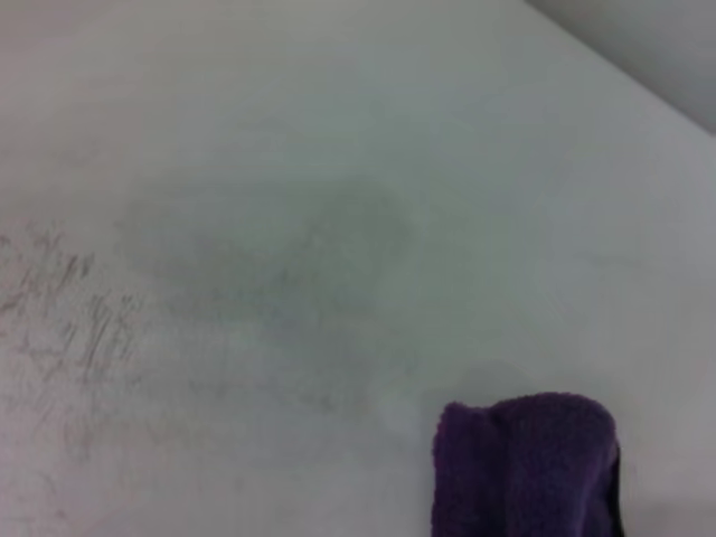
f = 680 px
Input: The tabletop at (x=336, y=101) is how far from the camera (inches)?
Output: 11 in
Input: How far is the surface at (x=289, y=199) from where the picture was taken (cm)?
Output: 26 cm
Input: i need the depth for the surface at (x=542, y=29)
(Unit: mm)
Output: 327 mm
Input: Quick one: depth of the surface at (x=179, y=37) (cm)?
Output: 29 cm
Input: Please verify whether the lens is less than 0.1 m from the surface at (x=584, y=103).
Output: No
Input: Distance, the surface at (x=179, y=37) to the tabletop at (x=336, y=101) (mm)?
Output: 71 mm
